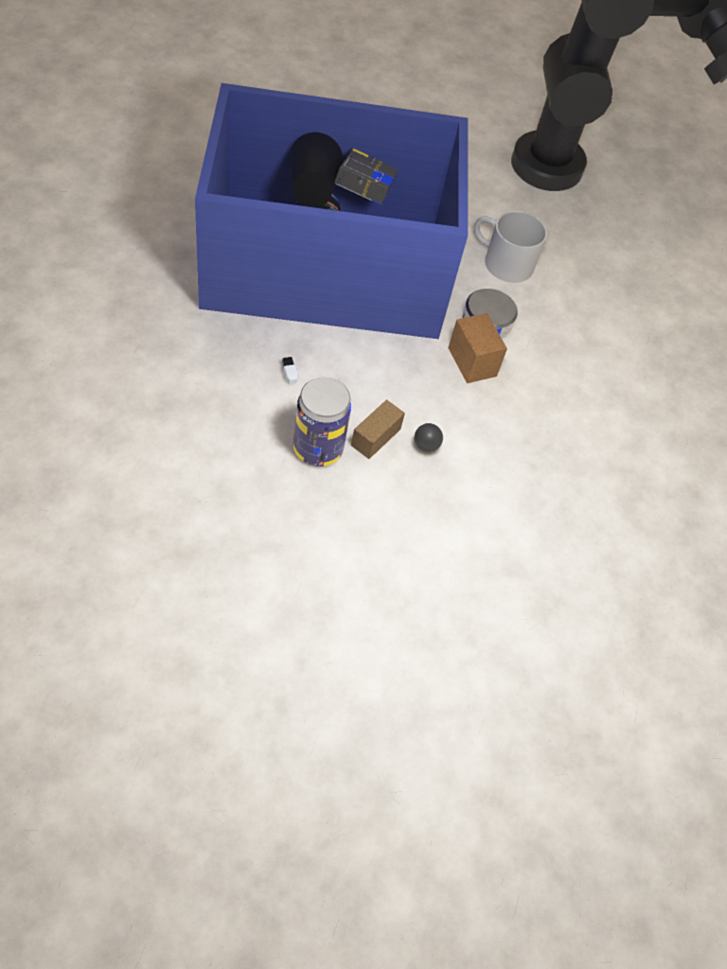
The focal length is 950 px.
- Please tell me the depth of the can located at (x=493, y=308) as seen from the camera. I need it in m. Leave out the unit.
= 1.51
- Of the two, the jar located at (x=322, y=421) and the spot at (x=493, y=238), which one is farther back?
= spot at (x=493, y=238)
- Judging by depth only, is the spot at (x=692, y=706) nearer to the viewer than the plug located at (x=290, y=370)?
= Yes.
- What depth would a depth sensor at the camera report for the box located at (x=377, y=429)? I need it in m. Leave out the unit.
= 1.35
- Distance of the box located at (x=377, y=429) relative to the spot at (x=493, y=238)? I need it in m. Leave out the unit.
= 0.44
